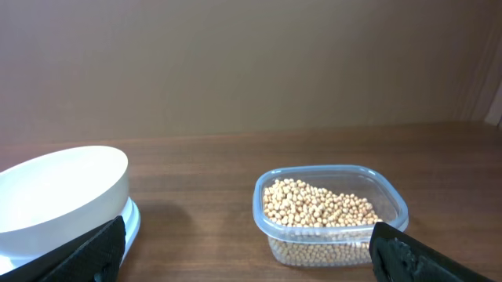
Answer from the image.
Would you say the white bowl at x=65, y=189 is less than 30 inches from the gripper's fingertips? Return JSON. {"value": true}
